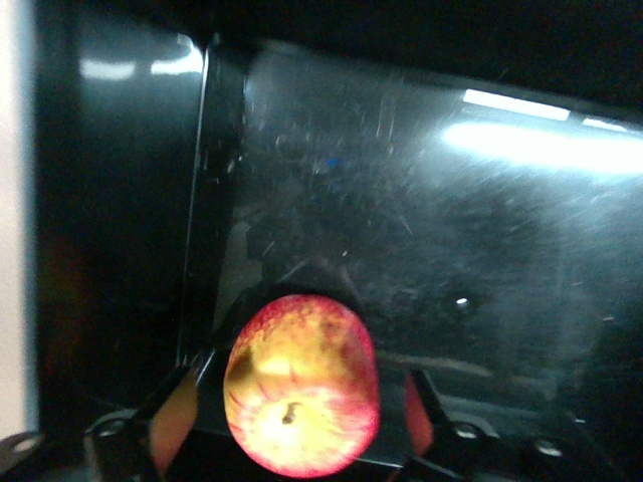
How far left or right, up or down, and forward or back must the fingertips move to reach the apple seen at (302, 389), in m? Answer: 0.002 to the right; 0.011 up; 0.020 back
